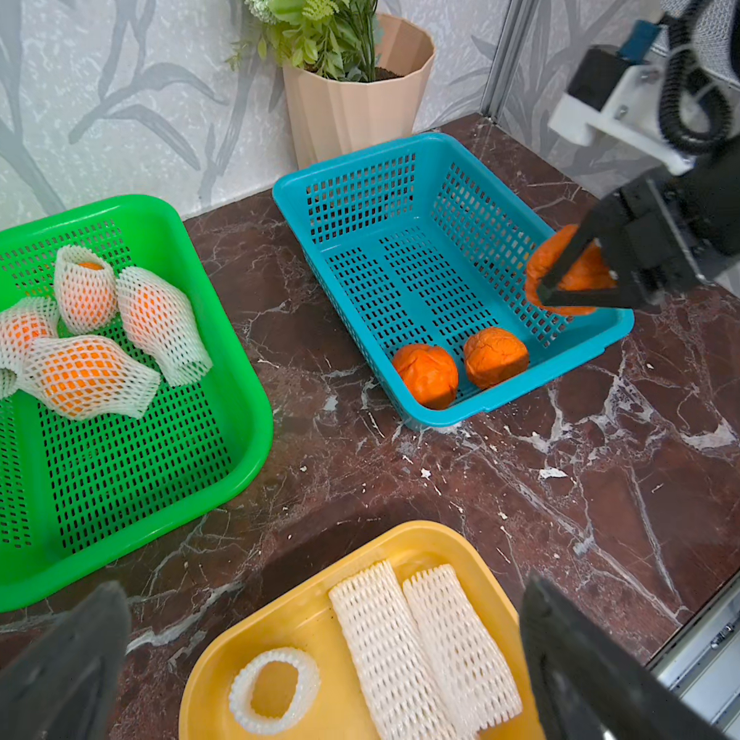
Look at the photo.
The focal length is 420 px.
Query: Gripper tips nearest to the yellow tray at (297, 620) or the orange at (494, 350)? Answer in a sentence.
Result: The yellow tray is nearest.
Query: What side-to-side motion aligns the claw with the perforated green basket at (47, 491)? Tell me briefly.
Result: Roughly 27.2 cm to the left.
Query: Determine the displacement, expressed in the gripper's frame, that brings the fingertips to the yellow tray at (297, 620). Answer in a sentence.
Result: Move 2.0 cm to the left, 24.8 cm down and 16.0 cm forward.
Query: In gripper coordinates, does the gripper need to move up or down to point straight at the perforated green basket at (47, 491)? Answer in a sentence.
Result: Shift down.
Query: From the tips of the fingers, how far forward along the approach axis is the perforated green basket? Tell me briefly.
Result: 25.3 cm in the pointing direction.
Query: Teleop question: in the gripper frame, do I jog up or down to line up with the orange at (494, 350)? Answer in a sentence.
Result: In the gripper's own frame, pointing straight at the orange at (494, 350) requires the gripper to move down.
